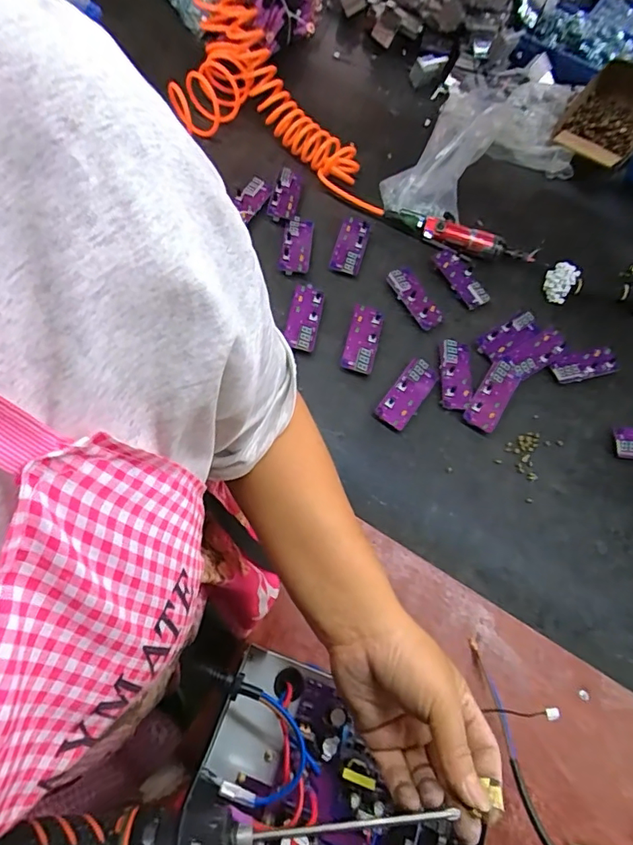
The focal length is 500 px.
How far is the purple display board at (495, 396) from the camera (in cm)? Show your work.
Edges: (510, 362), (474, 428)
Real size ≈ 11.3 cm
Apparent size = √((510 − 474)² + (428 − 362)²) = 75 px
Distance from the camera = focal length × real size / apparent size = 500 × 11.3 / 75 = 75.3 cm
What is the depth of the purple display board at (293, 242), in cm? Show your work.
Edges: (298, 217), (288, 276)
Real size ≈ 9.9 cm
Apparent size = √((298 − 288)² + (276 − 217)²) = 60 px
Distance from the camera = focal length × real size / apparent size = 500 × 9.9 / 60 = 82.5 cm
